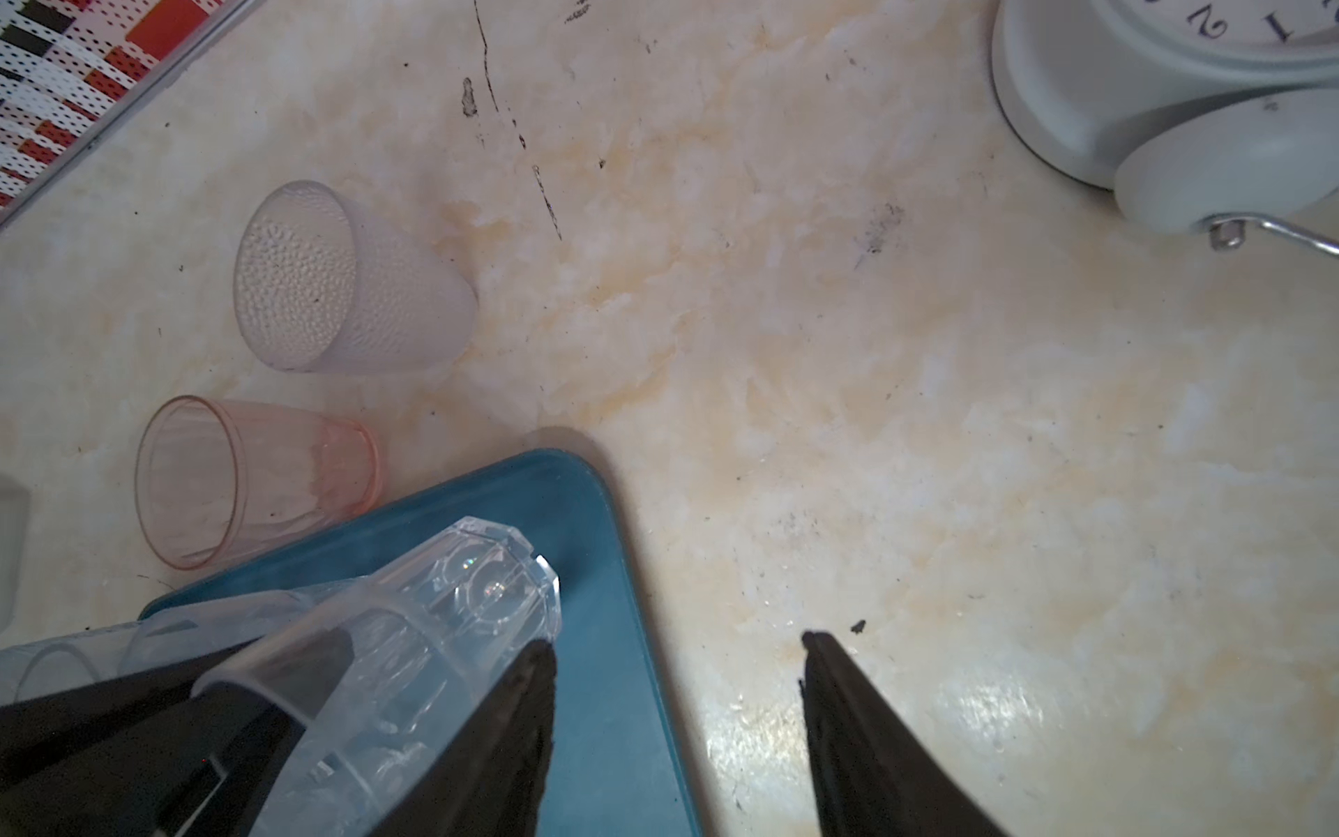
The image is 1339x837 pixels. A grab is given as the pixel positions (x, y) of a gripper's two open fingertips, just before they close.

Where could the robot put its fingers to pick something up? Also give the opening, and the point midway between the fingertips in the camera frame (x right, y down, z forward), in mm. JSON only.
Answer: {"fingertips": [[337, 392], [381, 195]], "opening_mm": 90, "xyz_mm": [-150, -52, 224]}

